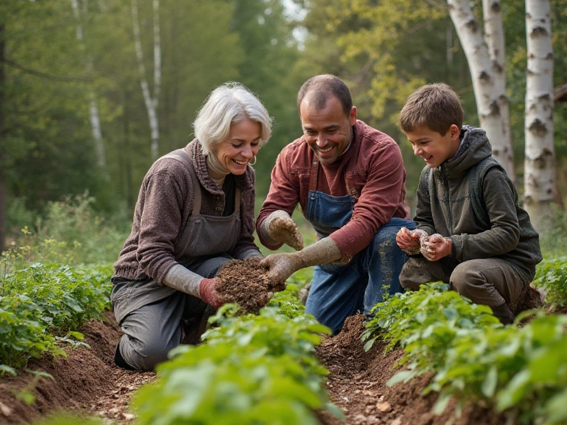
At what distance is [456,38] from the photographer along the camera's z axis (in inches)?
927

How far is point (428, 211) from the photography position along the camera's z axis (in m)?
4.66

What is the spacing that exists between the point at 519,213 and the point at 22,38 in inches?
591

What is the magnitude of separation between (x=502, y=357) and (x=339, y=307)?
129 inches

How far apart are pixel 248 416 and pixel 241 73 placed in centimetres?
3156

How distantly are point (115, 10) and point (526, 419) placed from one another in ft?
69.8

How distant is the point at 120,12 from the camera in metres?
25.6

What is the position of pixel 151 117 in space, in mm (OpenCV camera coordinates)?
(-5266, -3814, 26357)

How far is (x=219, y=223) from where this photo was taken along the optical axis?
4503mm

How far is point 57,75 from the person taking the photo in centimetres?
1811

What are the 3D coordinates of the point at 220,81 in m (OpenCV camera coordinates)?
(-2.73, -5.72, 28.66)

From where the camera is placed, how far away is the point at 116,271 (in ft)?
15.3

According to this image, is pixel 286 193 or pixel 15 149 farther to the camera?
pixel 15 149

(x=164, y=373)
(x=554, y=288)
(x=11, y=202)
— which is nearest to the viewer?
(x=164, y=373)

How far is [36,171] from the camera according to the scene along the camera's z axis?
2105 centimetres

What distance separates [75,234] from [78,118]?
11.6 metres

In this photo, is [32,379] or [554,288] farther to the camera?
[554,288]

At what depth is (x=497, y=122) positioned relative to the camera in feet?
32.4

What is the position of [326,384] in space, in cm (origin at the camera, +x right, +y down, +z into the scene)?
(24, 97, 369)

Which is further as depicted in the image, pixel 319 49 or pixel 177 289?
pixel 319 49

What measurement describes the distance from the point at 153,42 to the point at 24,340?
26556 millimetres

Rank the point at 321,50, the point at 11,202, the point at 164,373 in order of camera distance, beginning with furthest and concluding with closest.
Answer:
the point at 321,50, the point at 11,202, the point at 164,373

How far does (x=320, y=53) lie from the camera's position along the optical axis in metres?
26.4
